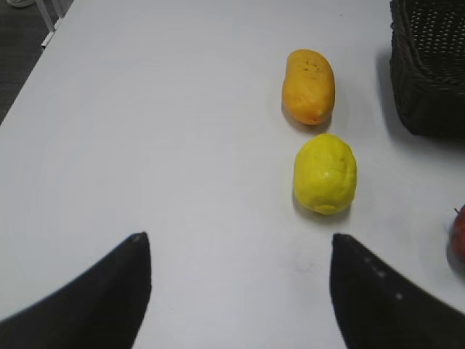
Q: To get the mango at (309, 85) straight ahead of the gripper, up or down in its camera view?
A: up
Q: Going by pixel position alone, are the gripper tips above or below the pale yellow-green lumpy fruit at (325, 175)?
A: Below.
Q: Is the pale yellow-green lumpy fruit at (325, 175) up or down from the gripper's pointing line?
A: down
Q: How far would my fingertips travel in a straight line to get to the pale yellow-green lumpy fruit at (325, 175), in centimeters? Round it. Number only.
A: 24
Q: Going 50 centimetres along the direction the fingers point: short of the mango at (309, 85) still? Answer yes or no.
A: No.
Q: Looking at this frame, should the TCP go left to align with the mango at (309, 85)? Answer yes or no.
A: No.
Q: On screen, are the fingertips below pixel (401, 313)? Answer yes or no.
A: No.
